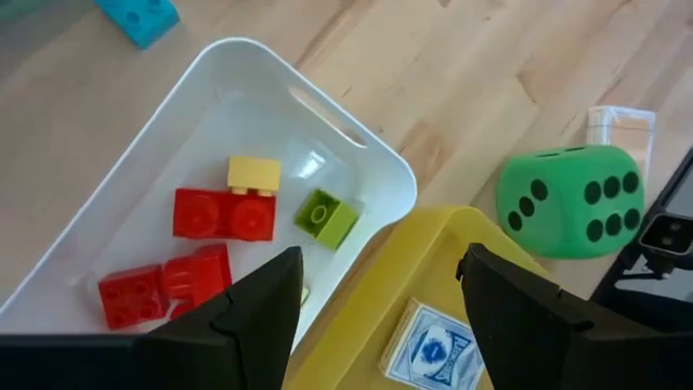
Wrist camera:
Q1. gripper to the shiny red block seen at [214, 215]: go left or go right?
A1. Left.

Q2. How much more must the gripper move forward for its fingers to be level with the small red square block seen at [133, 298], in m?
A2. 0.086 m.

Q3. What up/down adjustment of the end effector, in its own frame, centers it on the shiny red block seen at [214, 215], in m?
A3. Down by 0.026 m.

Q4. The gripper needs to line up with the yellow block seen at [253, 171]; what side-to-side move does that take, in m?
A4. Left by 0.070 m.

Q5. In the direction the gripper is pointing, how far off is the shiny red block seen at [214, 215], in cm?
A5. 9.8 cm.

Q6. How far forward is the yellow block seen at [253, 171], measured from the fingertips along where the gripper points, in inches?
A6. 4.5 in.

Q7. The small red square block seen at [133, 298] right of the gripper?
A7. No.

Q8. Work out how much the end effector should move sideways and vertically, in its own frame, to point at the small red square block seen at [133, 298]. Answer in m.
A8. Left by 0.145 m / down by 0.077 m.

